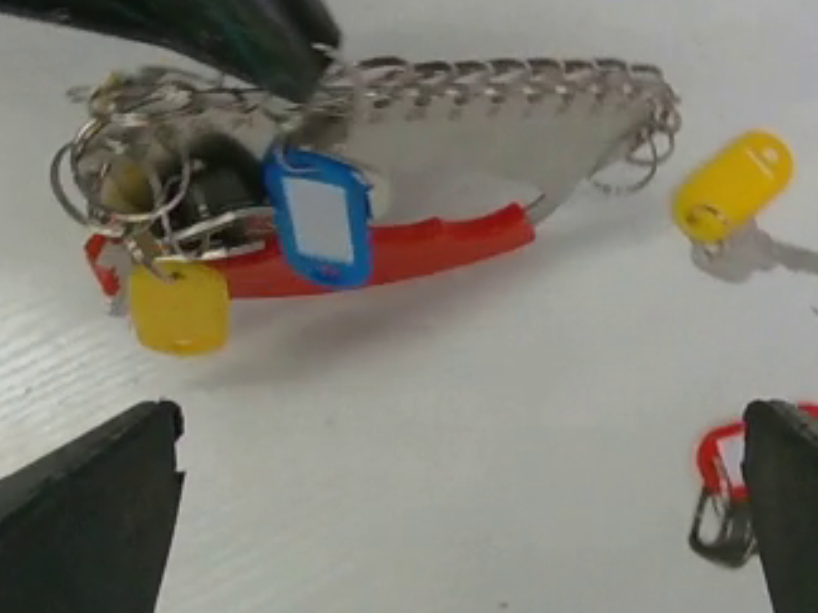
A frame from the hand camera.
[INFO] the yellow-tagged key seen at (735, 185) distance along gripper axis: 0.15 m
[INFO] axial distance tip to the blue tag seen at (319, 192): 0.07 m
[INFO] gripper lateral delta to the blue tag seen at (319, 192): left: 0.03 m
